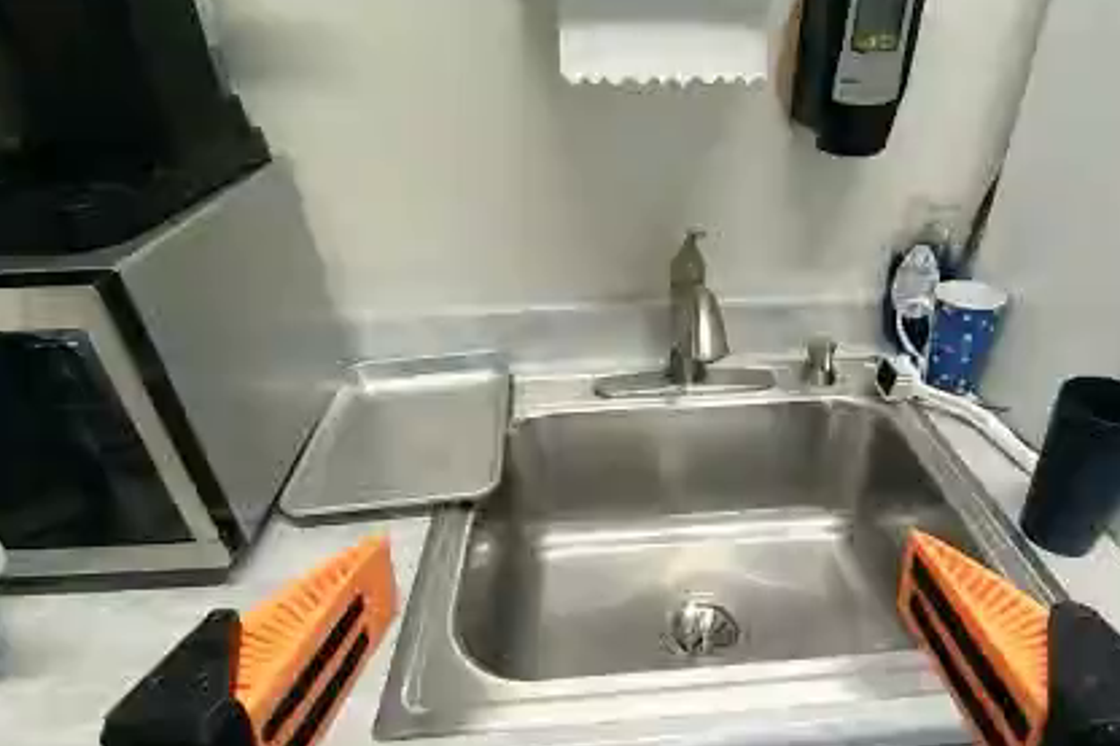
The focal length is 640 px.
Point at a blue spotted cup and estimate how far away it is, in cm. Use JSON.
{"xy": [962, 340], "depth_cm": 83.8}
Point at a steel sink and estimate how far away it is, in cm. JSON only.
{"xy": [434, 642], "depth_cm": 58.1}
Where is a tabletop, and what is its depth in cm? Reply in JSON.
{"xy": [90, 680], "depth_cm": 54.4}
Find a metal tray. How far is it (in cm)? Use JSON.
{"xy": [402, 443], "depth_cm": 81.0}
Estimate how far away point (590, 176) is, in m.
0.856
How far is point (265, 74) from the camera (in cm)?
74.9
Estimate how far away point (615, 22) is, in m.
0.591
